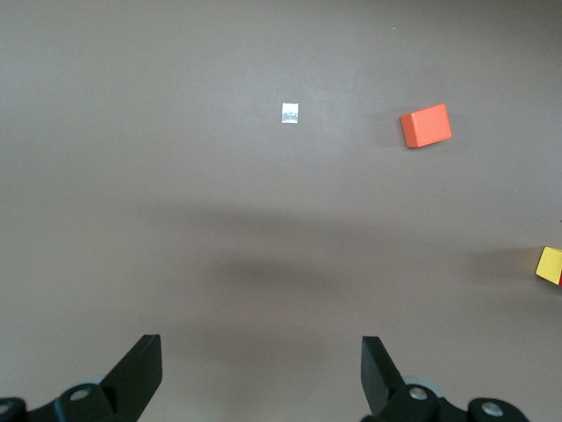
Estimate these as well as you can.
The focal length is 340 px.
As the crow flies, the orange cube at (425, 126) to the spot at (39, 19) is 0.583 metres.
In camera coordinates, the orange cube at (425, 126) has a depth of 0.470 metres.
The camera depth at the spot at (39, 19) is 0.500 metres.
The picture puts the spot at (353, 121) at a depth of 0.522 metres.
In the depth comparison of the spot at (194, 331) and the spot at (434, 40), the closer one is the spot at (434, 40).
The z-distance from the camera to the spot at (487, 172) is 0.533 metres.
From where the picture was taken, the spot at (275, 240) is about 0.556 metres away.
